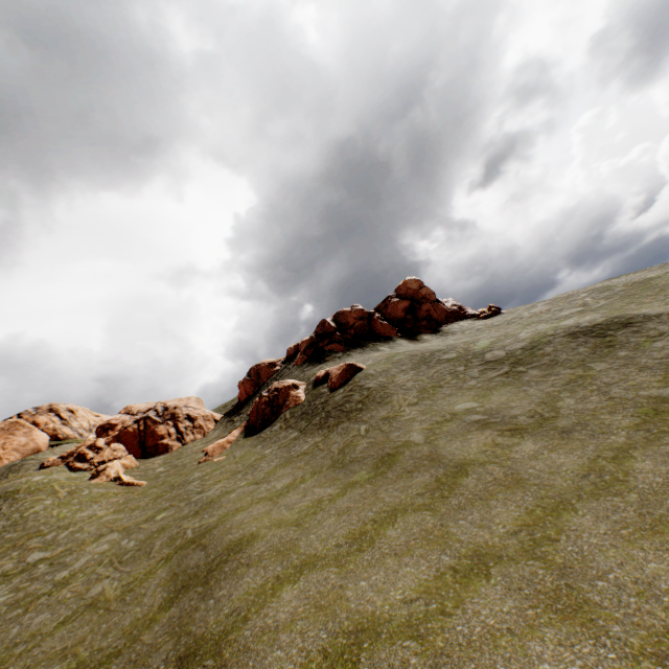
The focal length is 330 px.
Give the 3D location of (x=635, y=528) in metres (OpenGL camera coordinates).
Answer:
(6.21, -4.01, -6.91)

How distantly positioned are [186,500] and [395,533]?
1380 centimetres

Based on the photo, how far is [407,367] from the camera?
2348 cm

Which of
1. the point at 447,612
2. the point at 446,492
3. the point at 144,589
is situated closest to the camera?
the point at 447,612

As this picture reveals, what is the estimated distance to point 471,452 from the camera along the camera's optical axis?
12.1 meters

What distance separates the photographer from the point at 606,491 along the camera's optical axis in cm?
823

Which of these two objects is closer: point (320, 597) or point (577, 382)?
point (320, 597)

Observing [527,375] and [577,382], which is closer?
[577,382]

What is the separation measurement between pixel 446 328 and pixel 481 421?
25504 millimetres

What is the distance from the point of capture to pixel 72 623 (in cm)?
1066

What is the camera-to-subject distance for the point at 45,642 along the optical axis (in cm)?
1020

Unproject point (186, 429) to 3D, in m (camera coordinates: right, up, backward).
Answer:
(-16.17, -10.34, -36.56)

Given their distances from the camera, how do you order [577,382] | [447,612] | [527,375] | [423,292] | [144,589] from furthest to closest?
[423,292] > [527,375] > [577,382] > [144,589] > [447,612]

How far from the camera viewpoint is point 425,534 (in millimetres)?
8523

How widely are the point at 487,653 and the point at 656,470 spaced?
6.95m

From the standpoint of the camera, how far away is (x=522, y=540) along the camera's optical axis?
24.2ft

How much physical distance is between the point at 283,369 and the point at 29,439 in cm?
2732

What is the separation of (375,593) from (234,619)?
3.37m

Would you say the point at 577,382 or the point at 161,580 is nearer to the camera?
the point at 161,580

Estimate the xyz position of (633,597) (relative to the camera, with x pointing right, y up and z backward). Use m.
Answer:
(4.85, -4.26, -5.42)

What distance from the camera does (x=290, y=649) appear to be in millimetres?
6098

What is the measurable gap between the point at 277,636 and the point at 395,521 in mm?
4147

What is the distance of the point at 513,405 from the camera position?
14.7 m
